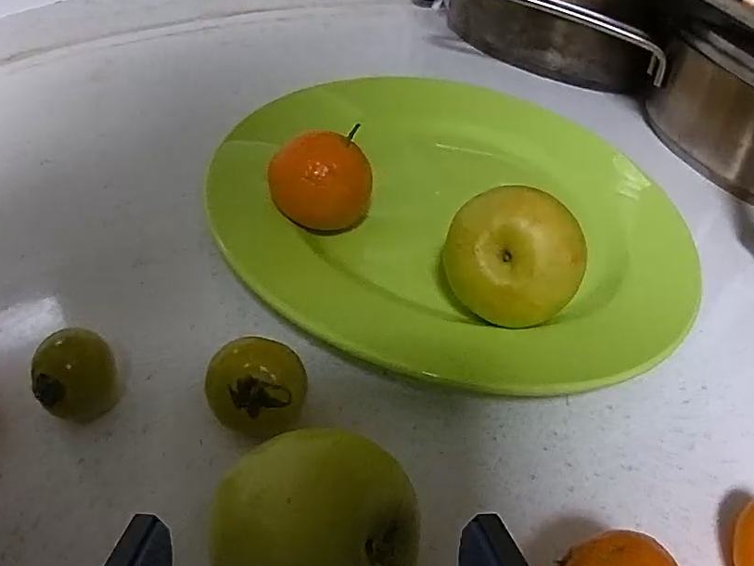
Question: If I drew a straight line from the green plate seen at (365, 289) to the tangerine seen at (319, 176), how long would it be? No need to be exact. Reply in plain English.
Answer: About 47 millimeters, straight-line.

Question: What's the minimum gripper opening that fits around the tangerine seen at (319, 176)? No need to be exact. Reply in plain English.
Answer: That'd be about 39 millimeters.

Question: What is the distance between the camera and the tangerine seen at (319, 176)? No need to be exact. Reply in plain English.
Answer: That's 204 millimeters.

